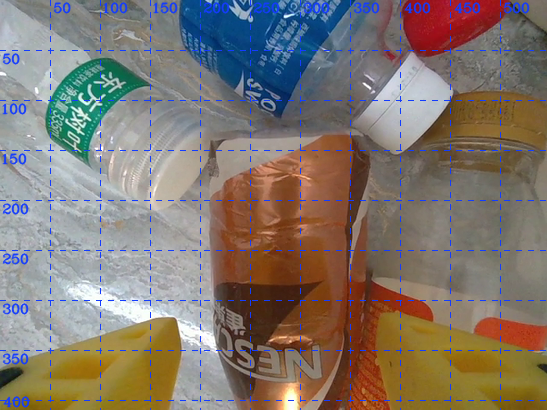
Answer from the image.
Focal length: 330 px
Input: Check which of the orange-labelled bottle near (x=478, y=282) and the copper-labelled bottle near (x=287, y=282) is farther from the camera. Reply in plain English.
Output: The orange-labelled bottle.
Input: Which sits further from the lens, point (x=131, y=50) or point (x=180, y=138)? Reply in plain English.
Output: point (x=131, y=50)
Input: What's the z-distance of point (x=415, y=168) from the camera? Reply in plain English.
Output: About 15.2 centimetres.
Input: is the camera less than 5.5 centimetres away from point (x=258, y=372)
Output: Nope.
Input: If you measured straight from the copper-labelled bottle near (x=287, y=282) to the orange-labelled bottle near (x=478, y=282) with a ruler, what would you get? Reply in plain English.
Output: Looks like 10.8 centimetres.
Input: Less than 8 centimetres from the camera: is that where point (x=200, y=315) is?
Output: Nope.
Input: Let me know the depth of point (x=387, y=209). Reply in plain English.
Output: Looks like 15.4 centimetres.
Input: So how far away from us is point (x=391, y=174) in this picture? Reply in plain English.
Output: It's roughly 15.3 centimetres from the lens.
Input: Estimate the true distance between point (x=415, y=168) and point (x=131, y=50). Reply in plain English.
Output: Roughly 14.5 centimetres.
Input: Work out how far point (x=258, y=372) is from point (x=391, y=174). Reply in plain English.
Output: 10.2 centimetres or so.
